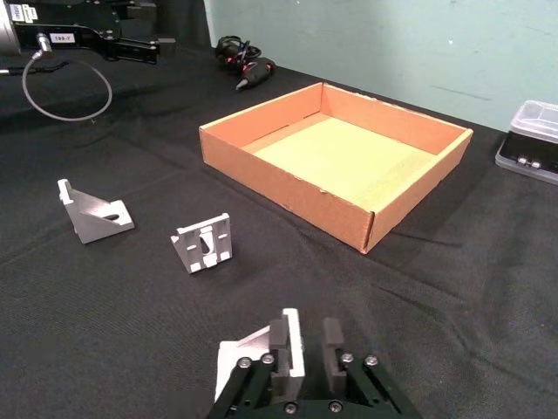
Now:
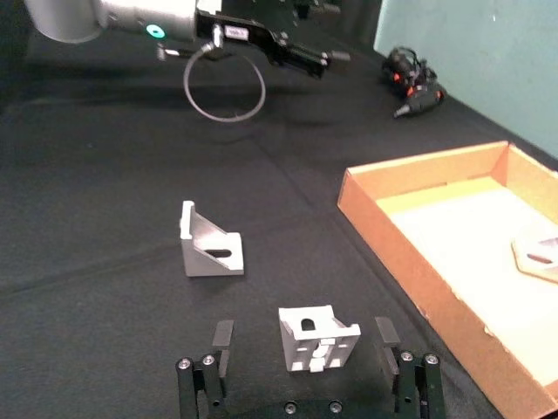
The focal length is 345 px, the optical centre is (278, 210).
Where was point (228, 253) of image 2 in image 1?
[116, 216]
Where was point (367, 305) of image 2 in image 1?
[244, 217]
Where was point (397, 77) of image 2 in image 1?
[229, 59]
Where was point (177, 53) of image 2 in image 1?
[7, 71]
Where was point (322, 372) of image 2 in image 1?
[216, 265]
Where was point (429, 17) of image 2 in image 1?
[250, 13]
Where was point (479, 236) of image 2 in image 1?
[319, 152]
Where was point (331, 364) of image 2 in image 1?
[222, 257]
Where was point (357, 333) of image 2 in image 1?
[226, 216]
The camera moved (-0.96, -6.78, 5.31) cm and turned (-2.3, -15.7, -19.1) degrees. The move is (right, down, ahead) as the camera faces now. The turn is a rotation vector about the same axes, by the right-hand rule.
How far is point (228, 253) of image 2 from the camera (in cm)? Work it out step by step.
In image 1: (116, 216)
Lens distortion: small
Without the rotation = (116, 216) rotated by (2.3, 15.7, 19.1) degrees = (227, 168)
Disparity in y = 168 − 253 = -85 px
Pixels from centre = 168 − 210 = -42 px
Depth = (focal length × move down − pixels from centre × move ahead) ÷ disparity = (345 × (-6.78) − (-42) × 5.31) ÷ (-85) = (-2339.1 − (-223.02)) ÷ (-85) = -2116.08 ÷ (-85) = 24.9 cm
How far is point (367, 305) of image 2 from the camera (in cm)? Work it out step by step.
In image 1: (244, 217)
Lens distortion: small
Without the rotation = (244, 217) rotated by (2.3, 15.7, 19.1) degrees = (339, 208)
Disparity in y = 208 − 305 = -97 px
Pixels from centre = 208 − 210 = -2 px
Depth = (focal length × move down − pixels from centre × move ahead) ÷ disparity = (345 × (-6.78) − (-2) × 5.31) ÷ (-97) = (-2339.1 − (-10.62)) ÷ (-97) = -2328.48 ÷ (-97) = 24.0 cm
